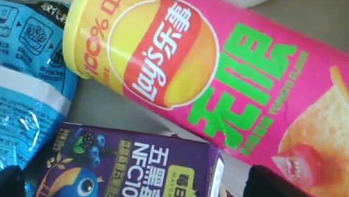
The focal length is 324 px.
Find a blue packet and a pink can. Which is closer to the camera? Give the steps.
Blue packet: at (0, 82), depth ≈ 17.2 cm
Pink can: at (224, 82), depth ≈ 13.2 cm
Depths: 13.2 < 17.2
Closer to the camera: pink can
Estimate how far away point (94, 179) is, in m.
0.158
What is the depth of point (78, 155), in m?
0.170
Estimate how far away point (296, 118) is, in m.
0.125
